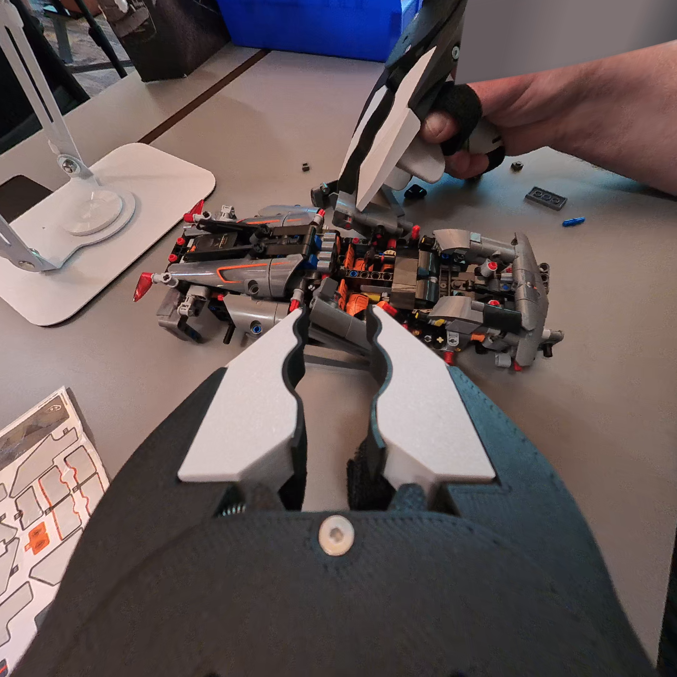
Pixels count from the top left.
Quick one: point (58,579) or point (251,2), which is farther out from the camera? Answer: Point (251,2).
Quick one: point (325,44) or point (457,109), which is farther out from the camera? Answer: Point (325,44).
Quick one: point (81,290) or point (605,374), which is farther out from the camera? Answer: Point (81,290).
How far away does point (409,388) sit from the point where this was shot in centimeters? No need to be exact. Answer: 8 centimetres.
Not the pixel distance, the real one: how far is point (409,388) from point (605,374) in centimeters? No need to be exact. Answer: 20 centimetres.
